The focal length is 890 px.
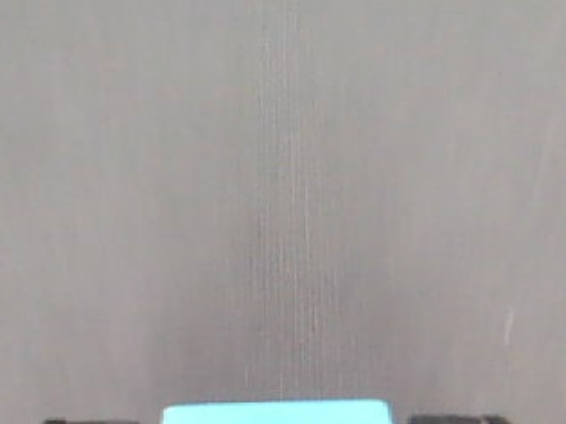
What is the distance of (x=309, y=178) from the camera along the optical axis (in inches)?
13.06

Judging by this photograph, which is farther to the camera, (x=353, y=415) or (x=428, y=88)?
(x=428, y=88)

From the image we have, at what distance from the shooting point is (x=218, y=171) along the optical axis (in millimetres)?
334

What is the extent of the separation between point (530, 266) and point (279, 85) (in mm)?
121

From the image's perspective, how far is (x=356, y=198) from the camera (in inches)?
12.87

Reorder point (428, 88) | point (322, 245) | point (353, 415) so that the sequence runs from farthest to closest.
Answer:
1. point (428, 88)
2. point (322, 245)
3. point (353, 415)

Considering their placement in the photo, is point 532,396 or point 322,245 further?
point 322,245

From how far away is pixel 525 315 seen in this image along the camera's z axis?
0.302 meters

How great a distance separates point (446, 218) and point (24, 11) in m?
0.199

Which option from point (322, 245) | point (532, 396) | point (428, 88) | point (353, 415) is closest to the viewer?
point (353, 415)

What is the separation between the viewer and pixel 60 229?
32.4cm

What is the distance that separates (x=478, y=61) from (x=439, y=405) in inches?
5.78

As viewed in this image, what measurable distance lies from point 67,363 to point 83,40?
0.473 feet

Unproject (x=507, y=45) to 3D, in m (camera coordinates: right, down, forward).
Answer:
(0.091, -0.067, 0.366)

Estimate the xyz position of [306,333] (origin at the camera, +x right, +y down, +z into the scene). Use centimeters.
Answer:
(0.8, 4.1, 30.0)

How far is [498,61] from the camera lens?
1.187ft

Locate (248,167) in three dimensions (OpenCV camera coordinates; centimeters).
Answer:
(-1.3, -1.7, 33.4)

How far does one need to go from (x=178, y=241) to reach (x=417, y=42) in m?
0.132

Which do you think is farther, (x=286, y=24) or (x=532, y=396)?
(x=286, y=24)

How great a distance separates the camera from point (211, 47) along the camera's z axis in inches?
14.49

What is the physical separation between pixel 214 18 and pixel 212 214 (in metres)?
0.097

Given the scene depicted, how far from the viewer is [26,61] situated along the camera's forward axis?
1.204 feet

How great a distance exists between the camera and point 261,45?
0.368 meters
